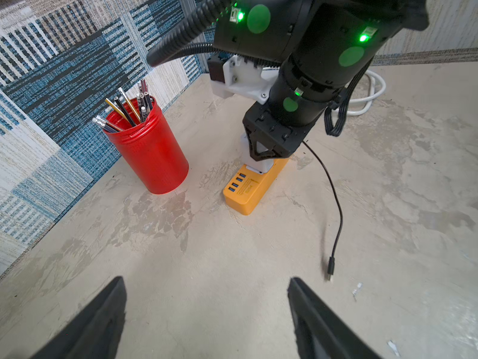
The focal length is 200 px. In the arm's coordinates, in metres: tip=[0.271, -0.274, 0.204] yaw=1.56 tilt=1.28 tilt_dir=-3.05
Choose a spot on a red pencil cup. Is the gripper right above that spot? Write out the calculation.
Red pencil cup: at (147, 146)
Where the gripper would land: (266, 346)
Gap right in the picture ~ -0.136 m
Gap up in the picture ~ 0.244 m
Picture right, in the arm's axes = (cos(yaw), sin(yaw)) = (cos(1.56), sin(1.56)) = (0.011, 1.000)
Picture up, in the arm's axes = (-sin(yaw), cos(yaw)) = (-1.000, 0.011)
Move = gap right * picture right + gap up * picture up = -0.136 * (0.011, 1.000) + 0.244 * (-1.000, 0.011) = (-0.245, -0.133) m
Target = tip + move = (0.271, -0.274) + (-0.245, -0.133) = (0.026, -0.407) m
Length of the move = sqrt((-0.245)**2 + (-0.133)**2) = 0.279 m
Lined up (within 0.02 m)? 0.279 >= 0.02, so no
